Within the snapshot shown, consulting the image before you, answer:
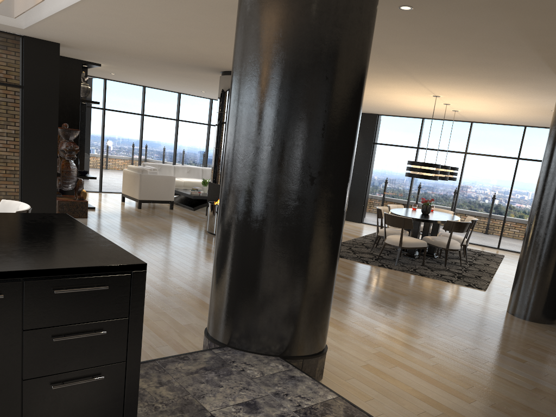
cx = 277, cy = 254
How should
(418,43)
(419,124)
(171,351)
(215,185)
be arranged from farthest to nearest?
(419,124), (215,185), (418,43), (171,351)

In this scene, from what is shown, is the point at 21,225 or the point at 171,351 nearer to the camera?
the point at 21,225

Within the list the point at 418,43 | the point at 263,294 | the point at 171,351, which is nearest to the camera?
the point at 263,294

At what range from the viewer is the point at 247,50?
2983 millimetres

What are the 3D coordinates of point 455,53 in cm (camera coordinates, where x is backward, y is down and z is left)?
(-477, -200, -176)

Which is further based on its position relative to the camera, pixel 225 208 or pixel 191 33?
pixel 191 33

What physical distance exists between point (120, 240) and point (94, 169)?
221 inches

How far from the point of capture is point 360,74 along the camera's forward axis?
300cm

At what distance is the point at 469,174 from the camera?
1100cm

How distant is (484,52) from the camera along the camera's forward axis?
4.59m

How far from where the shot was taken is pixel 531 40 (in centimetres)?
400

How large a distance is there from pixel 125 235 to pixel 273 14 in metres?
5.30

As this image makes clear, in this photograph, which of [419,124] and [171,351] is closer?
[171,351]

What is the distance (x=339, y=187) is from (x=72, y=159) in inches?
258

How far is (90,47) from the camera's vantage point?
7.19m

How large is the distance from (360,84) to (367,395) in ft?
6.85

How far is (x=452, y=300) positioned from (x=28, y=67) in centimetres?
678

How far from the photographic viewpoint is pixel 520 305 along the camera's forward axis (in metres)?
5.67

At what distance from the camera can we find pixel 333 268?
3.29 metres

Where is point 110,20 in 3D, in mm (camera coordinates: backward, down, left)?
(-5214, -2546, 1822)

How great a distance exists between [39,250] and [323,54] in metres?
1.94

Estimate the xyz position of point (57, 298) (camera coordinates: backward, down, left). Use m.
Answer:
(-1.81, 0.17, 0.83)

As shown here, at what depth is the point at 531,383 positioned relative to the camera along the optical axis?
3899 millimetres
